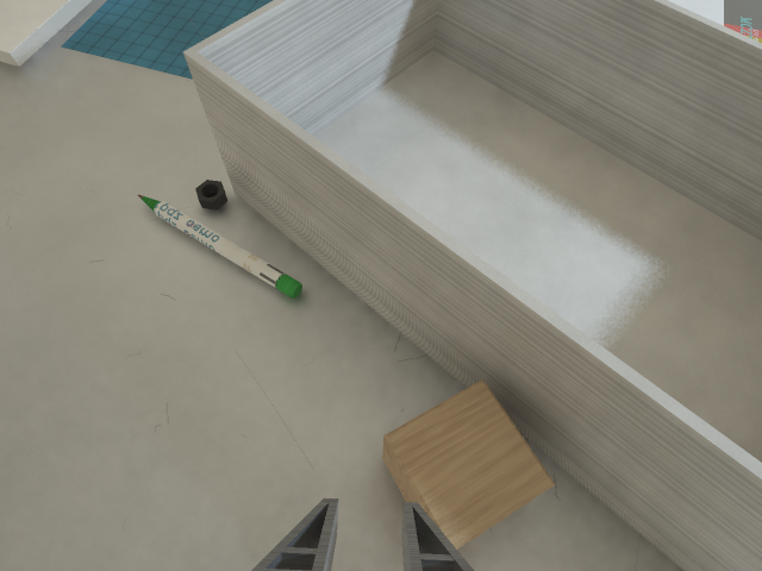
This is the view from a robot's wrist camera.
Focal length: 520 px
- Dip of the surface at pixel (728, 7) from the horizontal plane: 0°
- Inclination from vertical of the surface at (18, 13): 90°
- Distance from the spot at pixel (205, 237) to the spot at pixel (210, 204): 0.027 m
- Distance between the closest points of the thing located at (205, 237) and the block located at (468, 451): 0.098 m
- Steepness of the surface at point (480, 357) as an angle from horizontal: 90°
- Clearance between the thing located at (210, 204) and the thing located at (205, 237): 0.011 m
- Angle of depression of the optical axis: 61°
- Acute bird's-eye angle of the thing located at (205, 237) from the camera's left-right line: 33°
